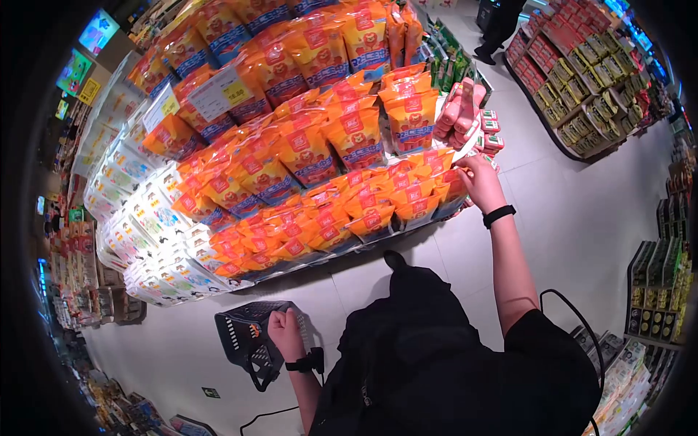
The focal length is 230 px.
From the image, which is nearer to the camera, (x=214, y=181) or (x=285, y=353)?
(x=285, y=353)

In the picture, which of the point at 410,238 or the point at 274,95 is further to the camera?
the point at 410,238

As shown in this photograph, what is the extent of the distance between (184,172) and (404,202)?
672mm

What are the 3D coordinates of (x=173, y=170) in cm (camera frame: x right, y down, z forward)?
(-61.4, -15.6, 49.6)

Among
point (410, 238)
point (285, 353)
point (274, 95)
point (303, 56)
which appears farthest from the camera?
point (410, 238)

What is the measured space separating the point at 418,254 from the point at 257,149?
142.8 cm

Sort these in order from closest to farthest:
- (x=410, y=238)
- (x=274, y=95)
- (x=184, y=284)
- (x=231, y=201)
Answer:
(x=274, y=95)
(x=231, y=201)
(x=184, y=284)
(x=410, y=238)

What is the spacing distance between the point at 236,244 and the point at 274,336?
1.071 ft

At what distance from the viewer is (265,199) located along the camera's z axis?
0.63 meters

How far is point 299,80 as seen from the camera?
1.499ft

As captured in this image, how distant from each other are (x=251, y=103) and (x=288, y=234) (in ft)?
1.26

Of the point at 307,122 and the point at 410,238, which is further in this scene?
the point at 410,238

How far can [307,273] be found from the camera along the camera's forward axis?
1679 mm

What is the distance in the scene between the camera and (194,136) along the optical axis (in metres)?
0.46

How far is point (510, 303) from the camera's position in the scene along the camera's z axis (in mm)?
373

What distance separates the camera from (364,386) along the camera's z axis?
0.25 metres

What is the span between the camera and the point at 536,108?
182.6 centimetres

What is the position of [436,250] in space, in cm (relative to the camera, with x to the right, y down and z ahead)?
(54.1, 24.2, 168.8)

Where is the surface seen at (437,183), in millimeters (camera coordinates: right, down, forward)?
(204, -106, 620)

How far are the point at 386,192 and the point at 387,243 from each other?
0.95 metres

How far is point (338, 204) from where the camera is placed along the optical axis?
24.00 inches

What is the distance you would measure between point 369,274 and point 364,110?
1.31 metres

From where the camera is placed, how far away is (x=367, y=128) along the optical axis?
1.651 ft
